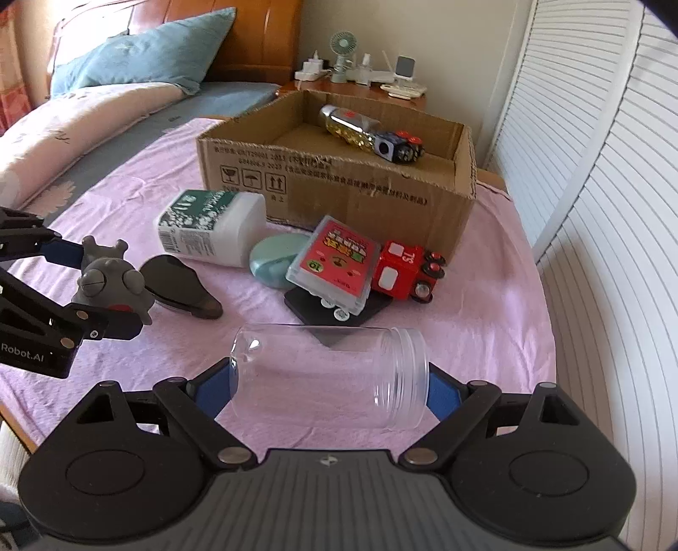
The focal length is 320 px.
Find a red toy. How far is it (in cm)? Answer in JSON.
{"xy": [406, 272], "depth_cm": 21.6}
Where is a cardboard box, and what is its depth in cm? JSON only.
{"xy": [274, 150], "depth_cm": 23.4}
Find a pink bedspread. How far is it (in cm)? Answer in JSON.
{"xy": [486, 326], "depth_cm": 23.0}
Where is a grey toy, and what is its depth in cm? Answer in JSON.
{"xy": [111, 284], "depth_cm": 15.7}
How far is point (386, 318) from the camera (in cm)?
22.8
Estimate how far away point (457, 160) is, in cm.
37.9
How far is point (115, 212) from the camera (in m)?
0.292
